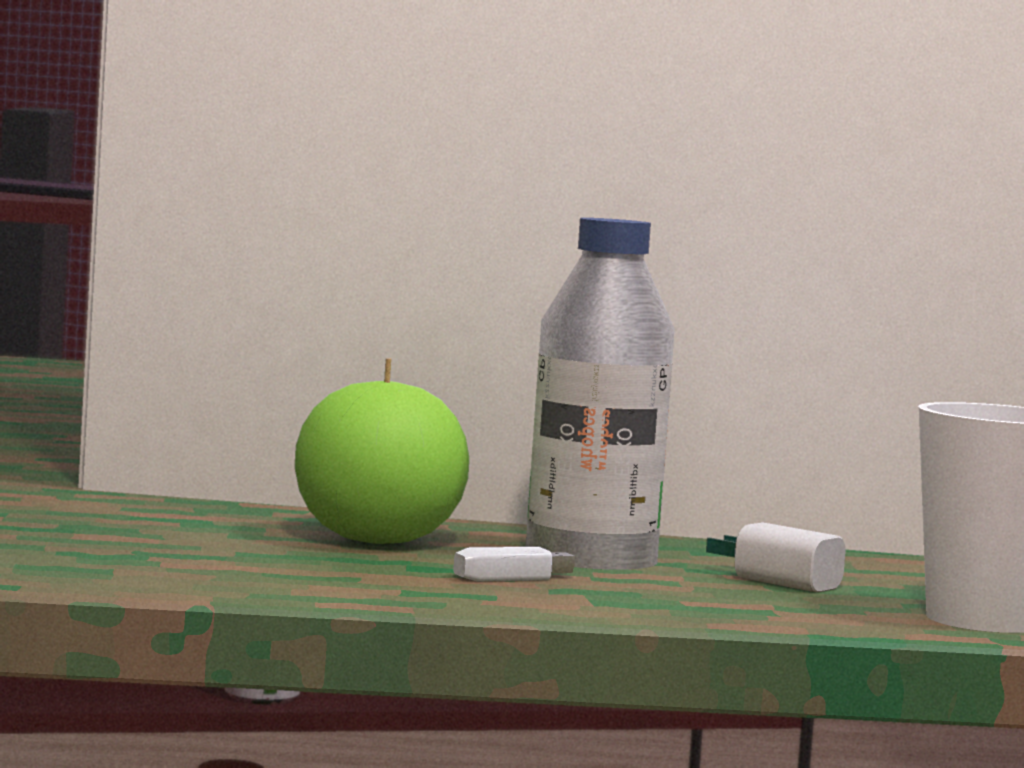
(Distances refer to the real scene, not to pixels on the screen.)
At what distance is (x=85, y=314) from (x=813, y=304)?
4543 millimetres

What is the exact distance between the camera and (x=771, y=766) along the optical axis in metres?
3.980

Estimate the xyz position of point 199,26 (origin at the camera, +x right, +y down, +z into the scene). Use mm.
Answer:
(-141, -161, 1221)

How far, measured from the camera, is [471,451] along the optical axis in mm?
1231

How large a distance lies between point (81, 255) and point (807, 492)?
14.901 feet

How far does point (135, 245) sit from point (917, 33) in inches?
14.34

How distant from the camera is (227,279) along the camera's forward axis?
1.231m

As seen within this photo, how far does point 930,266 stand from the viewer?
3.962 feet

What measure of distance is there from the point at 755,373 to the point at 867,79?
14.0 centimetres

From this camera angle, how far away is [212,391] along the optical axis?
123.7 centimetres

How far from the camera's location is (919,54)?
1199 millimetres

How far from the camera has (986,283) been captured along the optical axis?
1207 mm

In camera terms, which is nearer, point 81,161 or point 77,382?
point 77,382

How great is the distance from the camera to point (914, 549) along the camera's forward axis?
4.005 ft

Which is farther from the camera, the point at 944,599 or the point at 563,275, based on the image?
the point at 563,275

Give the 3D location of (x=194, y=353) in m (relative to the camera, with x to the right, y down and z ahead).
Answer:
(-0.145, -0.014, 1.236)

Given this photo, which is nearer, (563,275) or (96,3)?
(563,275)
